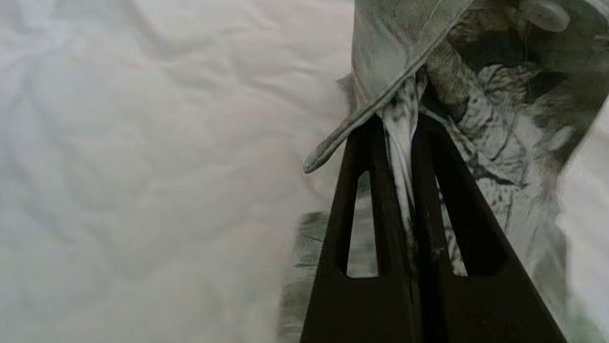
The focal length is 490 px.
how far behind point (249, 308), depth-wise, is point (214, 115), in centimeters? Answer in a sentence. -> The camera's distance to point (214, 115) is greater than its distance to point (249, 308) by 8.5 centimeters.
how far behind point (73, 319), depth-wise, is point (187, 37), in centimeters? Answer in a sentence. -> The camera's distance to point (187, 37) is greater than its distance to point (73, 319) by 13.4 centimeters.
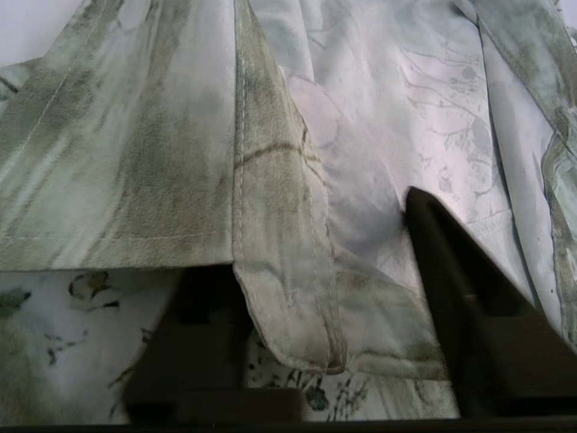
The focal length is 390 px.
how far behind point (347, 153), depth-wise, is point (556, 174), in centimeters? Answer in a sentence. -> The camera's distance to point (556, 174) is greater than its distance to point (347, 153) by 6.7 centimeters.
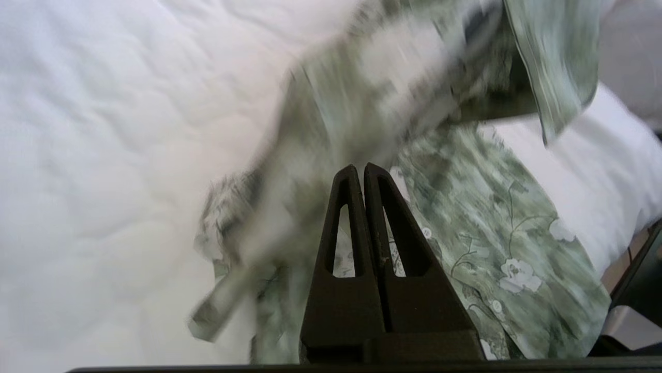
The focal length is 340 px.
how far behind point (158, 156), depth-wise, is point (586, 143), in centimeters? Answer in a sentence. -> The camera's distance to point (586, 143) is greater than its distance to point (158, 156) by 11.8 centimeters.
